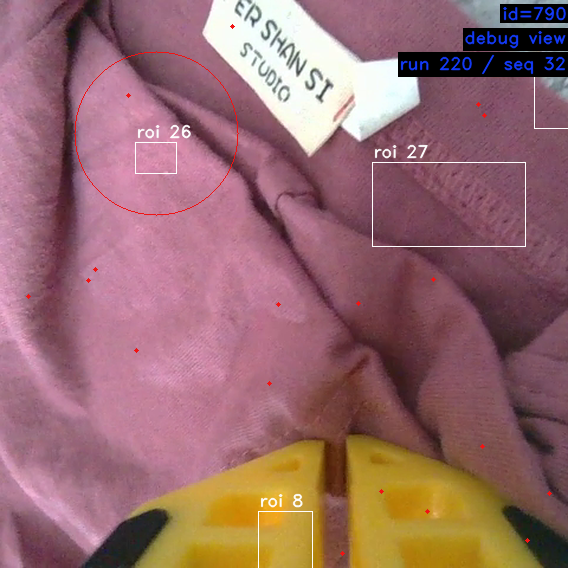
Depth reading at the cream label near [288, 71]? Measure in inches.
3.4 in
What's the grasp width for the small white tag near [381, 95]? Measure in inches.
0.4 in
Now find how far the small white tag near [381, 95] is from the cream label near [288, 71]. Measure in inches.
0.8 in
